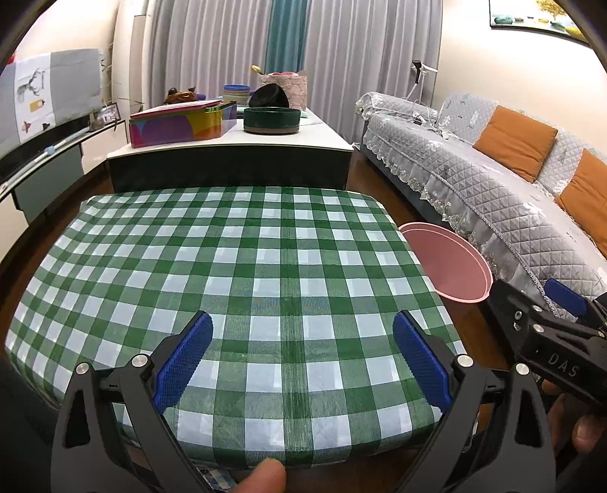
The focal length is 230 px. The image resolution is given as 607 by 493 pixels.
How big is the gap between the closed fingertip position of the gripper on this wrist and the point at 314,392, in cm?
11.2

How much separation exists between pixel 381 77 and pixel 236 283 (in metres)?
2.420

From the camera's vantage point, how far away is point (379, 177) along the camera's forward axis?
59.92 inches

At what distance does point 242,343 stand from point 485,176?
84.9cm

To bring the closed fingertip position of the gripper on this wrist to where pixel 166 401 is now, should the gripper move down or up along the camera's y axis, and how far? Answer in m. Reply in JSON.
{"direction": "down", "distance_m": 0.019}

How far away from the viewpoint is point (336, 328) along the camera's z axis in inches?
9.54

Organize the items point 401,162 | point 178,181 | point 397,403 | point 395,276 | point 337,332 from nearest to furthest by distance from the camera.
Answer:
point 397,403 → point 337,332 → point 395,276 → point 178,181 → point 401,162

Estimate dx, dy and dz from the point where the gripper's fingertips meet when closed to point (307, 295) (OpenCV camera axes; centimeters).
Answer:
(0.5, 2.2, 14.5)

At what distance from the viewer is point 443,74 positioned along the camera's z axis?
1.538 metres

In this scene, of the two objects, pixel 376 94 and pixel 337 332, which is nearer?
pixel 337 332

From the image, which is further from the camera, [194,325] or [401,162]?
[401,162]

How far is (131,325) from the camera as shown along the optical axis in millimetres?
203

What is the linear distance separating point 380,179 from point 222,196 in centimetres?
129.2

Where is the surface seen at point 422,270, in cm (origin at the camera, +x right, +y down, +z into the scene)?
(18.4, 3.6, 32.7)

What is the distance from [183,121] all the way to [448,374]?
22.17 inches

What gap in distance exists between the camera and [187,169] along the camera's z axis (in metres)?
0.443

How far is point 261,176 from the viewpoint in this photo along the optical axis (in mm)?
475

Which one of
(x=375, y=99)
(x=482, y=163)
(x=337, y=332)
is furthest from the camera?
(x=375, y=99)

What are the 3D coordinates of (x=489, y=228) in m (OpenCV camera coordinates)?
(0.606, -0.063, 0.584)

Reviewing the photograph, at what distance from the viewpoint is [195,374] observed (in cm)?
18.1

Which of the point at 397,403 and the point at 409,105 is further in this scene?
the point at 409,105

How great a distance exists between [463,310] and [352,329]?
0.254 meters

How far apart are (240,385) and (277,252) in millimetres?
194

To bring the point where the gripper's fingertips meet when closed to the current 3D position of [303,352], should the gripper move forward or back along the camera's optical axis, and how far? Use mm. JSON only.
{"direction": "forward", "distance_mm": 86}

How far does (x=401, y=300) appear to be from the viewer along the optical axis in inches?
11.03

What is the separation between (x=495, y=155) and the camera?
0.917 metres

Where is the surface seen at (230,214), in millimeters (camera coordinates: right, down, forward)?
(-131, -59, 399)
